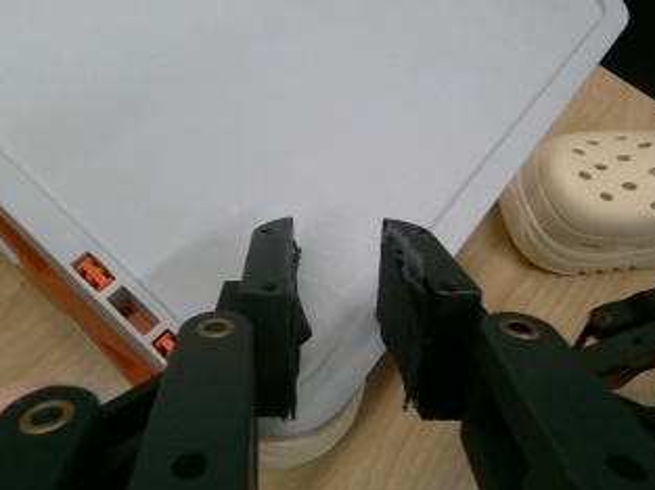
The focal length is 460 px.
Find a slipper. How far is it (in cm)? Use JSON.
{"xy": [618, 202], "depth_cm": 29.1}
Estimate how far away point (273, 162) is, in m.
0.128
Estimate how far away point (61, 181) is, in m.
0.113
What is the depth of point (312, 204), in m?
0.122
